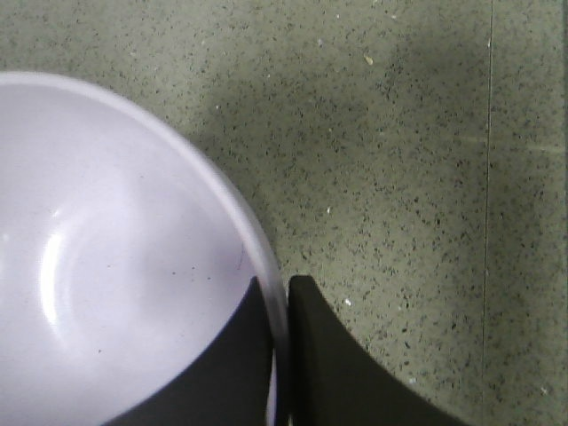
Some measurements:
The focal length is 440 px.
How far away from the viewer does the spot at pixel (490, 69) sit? about 33.0 centimeters
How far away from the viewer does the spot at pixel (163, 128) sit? about 12.0 centimeters
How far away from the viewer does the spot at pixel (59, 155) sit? about 14.1 centimeters
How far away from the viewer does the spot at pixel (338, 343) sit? about 8.4 centimeters
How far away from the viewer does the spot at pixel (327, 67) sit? about 33.6 centimeters
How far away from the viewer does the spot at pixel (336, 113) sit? about 32.7 centimeters
